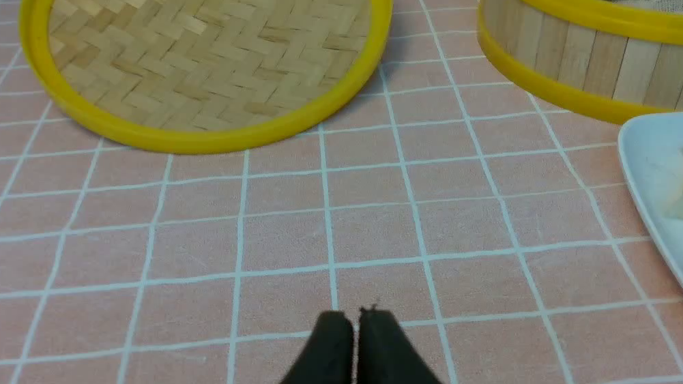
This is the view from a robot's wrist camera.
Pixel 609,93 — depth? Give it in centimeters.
38.1 cm
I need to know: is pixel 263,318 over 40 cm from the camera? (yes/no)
no
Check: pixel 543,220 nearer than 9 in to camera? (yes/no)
no
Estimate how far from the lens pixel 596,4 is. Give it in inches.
14.2 in
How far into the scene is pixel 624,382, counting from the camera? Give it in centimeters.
25.8 cm
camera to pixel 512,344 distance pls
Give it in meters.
0.272 m
